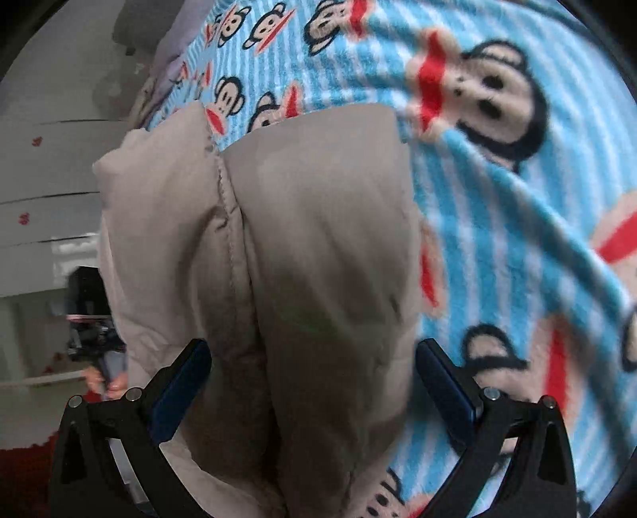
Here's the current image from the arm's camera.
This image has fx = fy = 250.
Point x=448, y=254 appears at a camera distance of 0.085 meters.
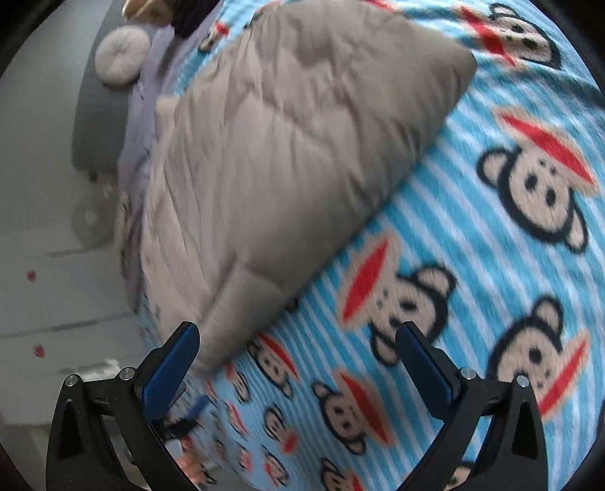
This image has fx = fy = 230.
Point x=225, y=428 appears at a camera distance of 0.363 meters.
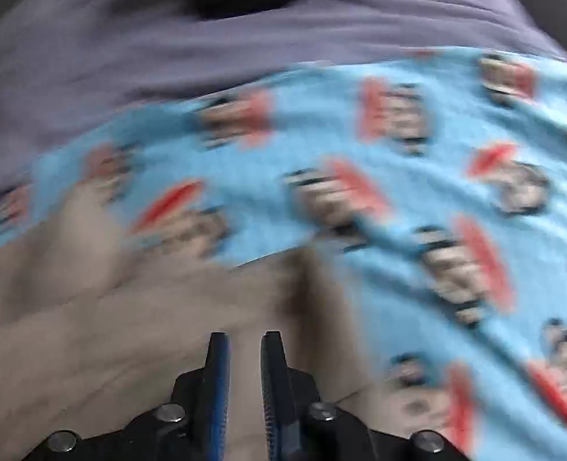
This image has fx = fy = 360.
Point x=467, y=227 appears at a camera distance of 0.236 meters.
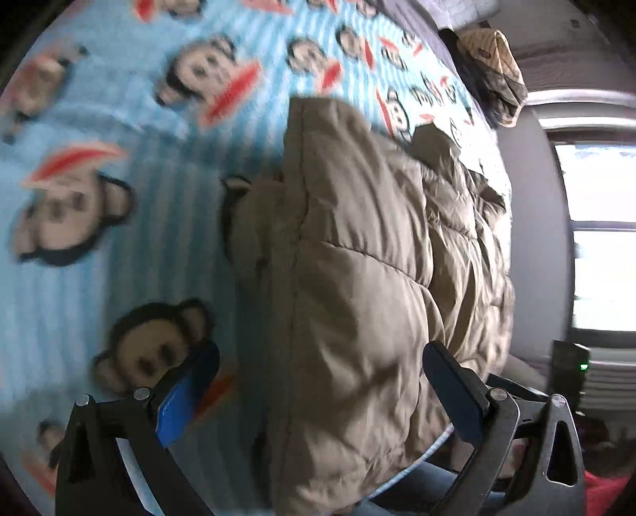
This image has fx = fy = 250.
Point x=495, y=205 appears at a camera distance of 0.331 meters.
